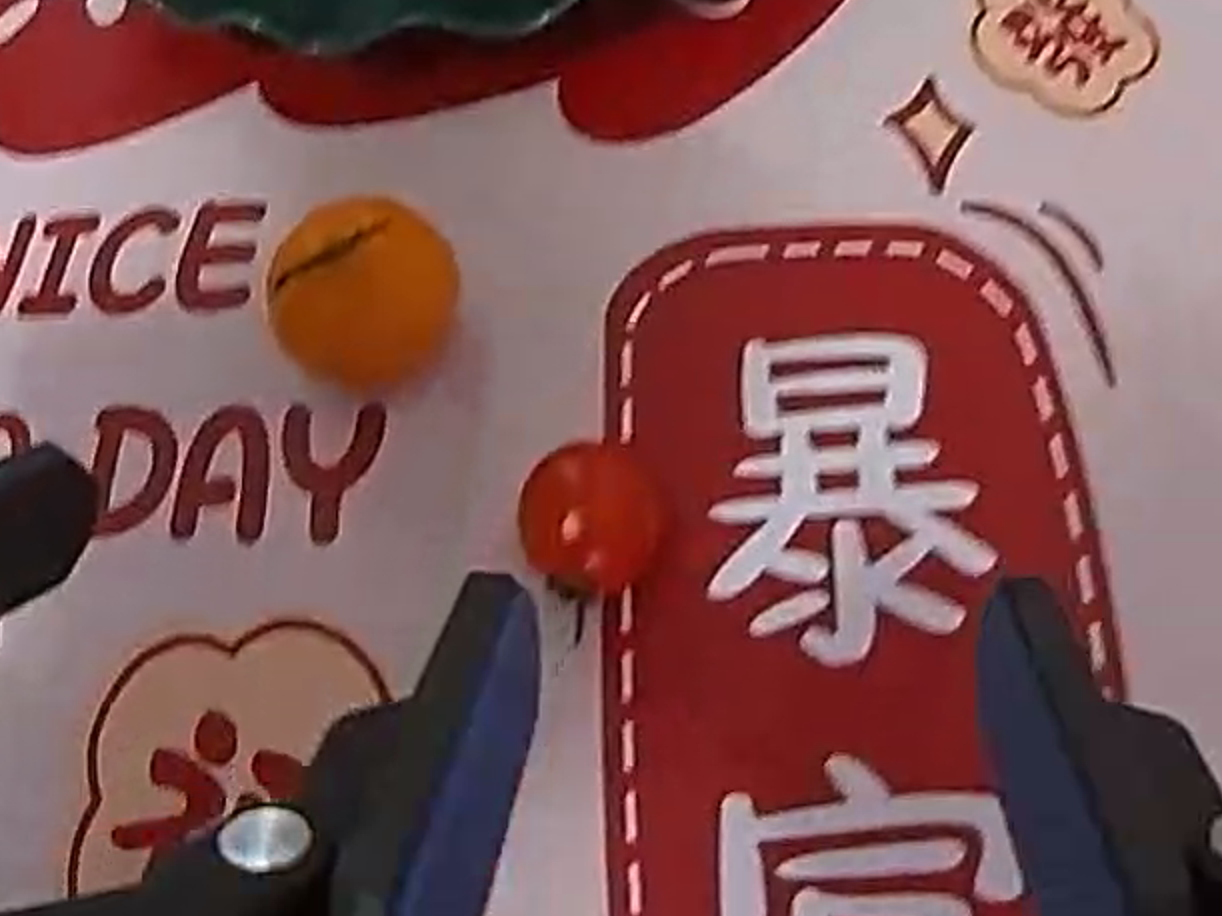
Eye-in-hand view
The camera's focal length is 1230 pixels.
**Question:** In a NumPy image array indexed as img[row, col] with row 0 at the top, is the row index of the small red tomato at x=589, y=513 larger than that of the orange at x=367, y=287?
**Answer:** Yes

**Question:** Turn this picture upside down. Is the orange at x=367, y=287 then on the left or right of the small red tomato at x=589, y=513?
**Answer:** Right

**Question:** Turning the picture 90 degrees clockwise into portrait, which half would hold the orange at x=367, y=287, the bottom or top?
**Answer:** Top

